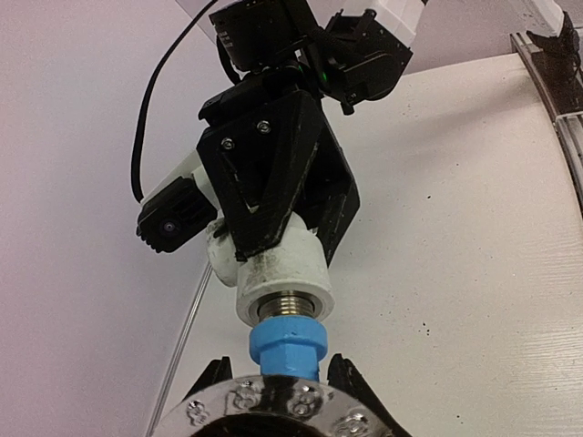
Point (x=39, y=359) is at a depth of 39.1 cm.
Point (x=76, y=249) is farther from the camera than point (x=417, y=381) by 15.8 cm.
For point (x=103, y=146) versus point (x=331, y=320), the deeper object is point (x=103, y=146).
